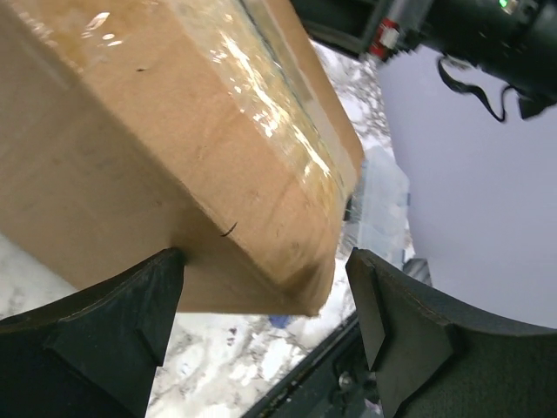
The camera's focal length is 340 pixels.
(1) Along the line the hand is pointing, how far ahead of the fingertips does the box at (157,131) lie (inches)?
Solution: 0.2 inches.
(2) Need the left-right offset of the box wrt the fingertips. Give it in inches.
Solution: 1.2 inches left.
